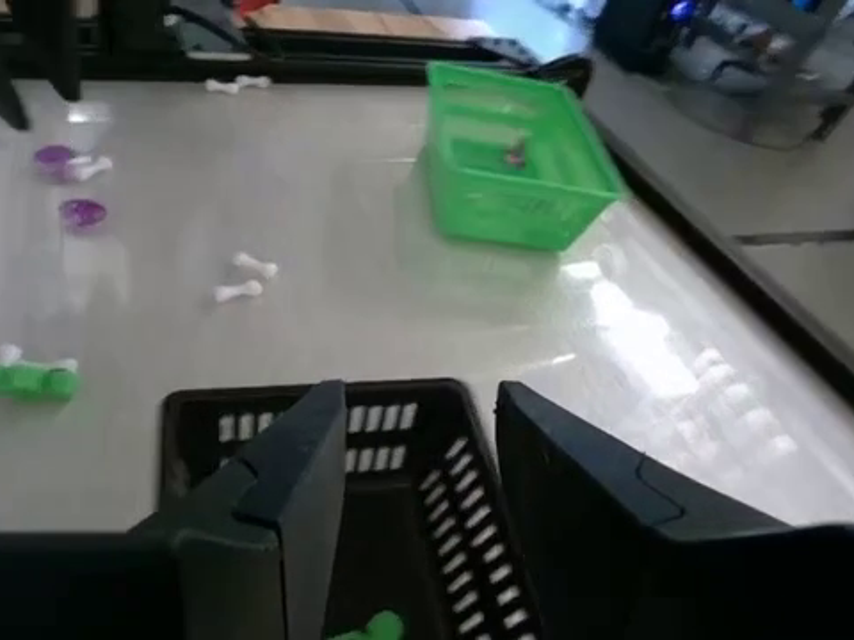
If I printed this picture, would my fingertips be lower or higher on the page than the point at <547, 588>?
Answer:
higher
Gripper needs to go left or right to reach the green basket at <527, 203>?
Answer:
right
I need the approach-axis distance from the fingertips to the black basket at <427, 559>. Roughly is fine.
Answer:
around 81 millimeters
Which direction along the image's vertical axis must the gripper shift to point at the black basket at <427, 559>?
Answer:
down
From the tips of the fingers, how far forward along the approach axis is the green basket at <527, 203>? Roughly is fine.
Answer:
around 257 millimeters
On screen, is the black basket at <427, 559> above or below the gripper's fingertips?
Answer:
below
